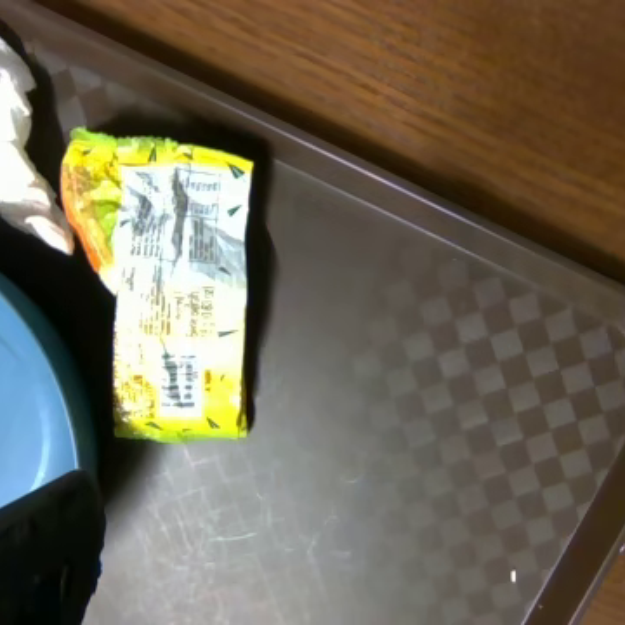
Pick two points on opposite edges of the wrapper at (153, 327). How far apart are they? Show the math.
Real span ≈ 12.7 cm
Endpoints: (151, 439), (159, 137)
Span in the image = √((159 - 151)² + (439 - 137)²) = 302 px
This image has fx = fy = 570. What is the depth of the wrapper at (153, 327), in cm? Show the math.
Depth = focal length · real span / span in the image = 570 · 12.7 / 302 = 24.0 cm
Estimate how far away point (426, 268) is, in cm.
25.0
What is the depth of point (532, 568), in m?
0.262
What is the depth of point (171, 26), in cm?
24.6
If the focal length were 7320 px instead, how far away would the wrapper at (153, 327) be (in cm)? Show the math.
Depth = focal length · real span / span in the image = 7320 · 12.7 / 302 = 307.8 cm
